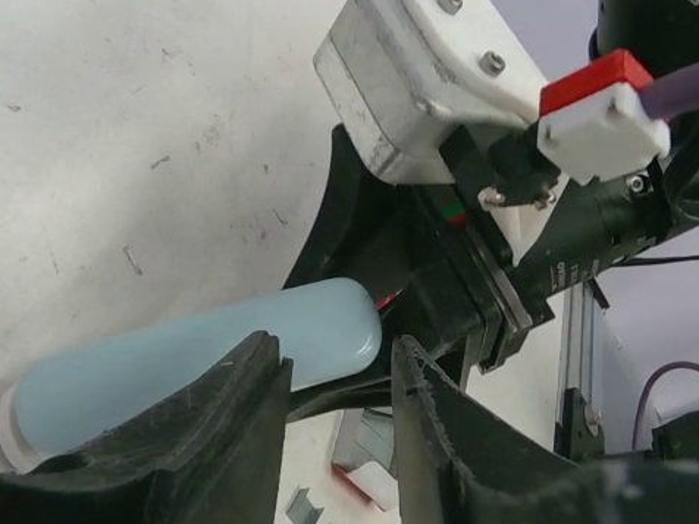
Distance of the spot at pixel (x=633, y=270) from the lens?
(A) 0.732 m
(B) 0.363 m
(C) 1.472 m
Answer: A
How far off is the spot at pixel (x=420, y=203) from whoever took this picture?
(A) 0.126 m
(B) 0.194 m
Answer: B
From the spot at pixel (x=420, y=203), how far is the spot at pixel (x=263, y=408)?
(A) 0.066 m
(B) 0.044 m
(C) 0.148 m
(D) 0.098 m
Answer: D
Distance of the spot at pixel (x=263, y=408) from the lens?
(A) 0.114 m
(B) 0.171 m
Answer: A
Checking: how far is the spot at pixel (x=532, y=389) from my camera right now?
(A) 1.383 m
(B) 0.853 m
(C) 0.526 m
(D) 2.241 m
Answer: C
What's the camera's distance to the spot at pixel (x=316, y=235)?
(A) 0.090 m
(B) 0.144 m
(C) 0.231 m
(D) 0.056 m
Answer: C
Let me check the distance from the spot at pixel (x=65, y=470) to the spot at pixel (x=316, y=235).
(A) 0.103 m
(B) 0.269 m
(C) 0.166 m
Answer: C
